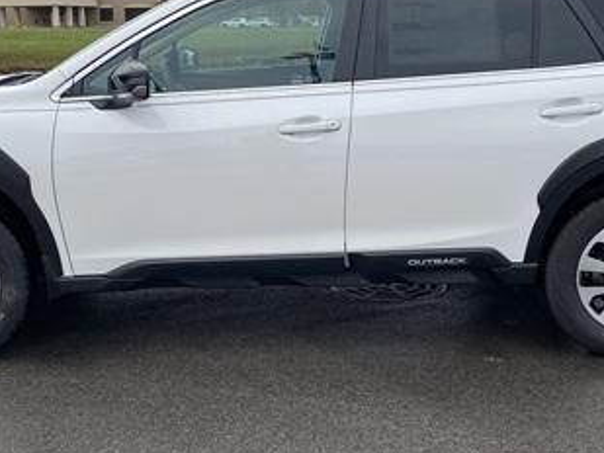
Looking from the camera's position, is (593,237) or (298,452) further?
(593,237)

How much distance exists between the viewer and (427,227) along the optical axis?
3.93 metres

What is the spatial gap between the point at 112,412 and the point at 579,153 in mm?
2364

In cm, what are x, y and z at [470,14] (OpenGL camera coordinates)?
(79, 100, -396)

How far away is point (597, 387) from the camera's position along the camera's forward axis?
3.78 m

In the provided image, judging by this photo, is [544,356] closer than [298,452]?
No

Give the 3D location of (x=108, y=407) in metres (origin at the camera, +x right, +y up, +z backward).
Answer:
(-0.83, -0.77, -3.61)

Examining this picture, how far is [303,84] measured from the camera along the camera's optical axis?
3.86 m

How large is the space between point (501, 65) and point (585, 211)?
2.61 feet

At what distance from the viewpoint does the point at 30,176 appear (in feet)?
12.4

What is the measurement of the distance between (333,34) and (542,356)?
186cm

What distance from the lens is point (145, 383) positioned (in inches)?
151

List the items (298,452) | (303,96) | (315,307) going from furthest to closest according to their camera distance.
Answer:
(315,307) → (303,96) → (298,452)

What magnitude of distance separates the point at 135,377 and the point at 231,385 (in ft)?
1.51

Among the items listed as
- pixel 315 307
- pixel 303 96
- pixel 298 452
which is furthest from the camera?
pixel 315 307

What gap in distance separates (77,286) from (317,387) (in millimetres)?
1218

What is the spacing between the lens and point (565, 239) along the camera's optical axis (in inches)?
157

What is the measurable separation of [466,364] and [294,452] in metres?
1.17

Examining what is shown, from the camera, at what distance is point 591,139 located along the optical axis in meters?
3.84

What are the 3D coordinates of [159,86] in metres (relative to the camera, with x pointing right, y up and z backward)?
(-0.66, 0.64, -3.87)

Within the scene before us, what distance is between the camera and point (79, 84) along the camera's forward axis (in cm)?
383

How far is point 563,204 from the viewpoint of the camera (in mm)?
3932

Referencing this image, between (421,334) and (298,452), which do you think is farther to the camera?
(421,334)
